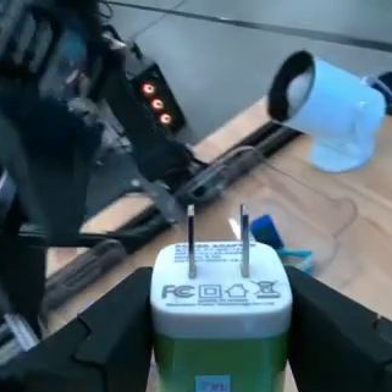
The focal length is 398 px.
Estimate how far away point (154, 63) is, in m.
2.54
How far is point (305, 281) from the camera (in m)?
0.09
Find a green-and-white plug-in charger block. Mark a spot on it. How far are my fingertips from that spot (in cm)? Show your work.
Where the fingertips would meet: at (221, 286), depth: about 10.9 cm
Green-and-white plug-in charger block: at (220, 336), depth: about 8.5 cm
Forward = object depth - fingertip depth = 8.5 - 10.9 = -2.4 cm
Right of the fingertips: about -0.2 cm
Down from the fingertips: about 0.7 cm
Distance = sqrt(forward^2 + right^2 + down^2) = sqrt((-2.4)^2 + (-0.2)^2 + 0.7^2) = 2.5 cm
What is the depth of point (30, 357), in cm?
6.1
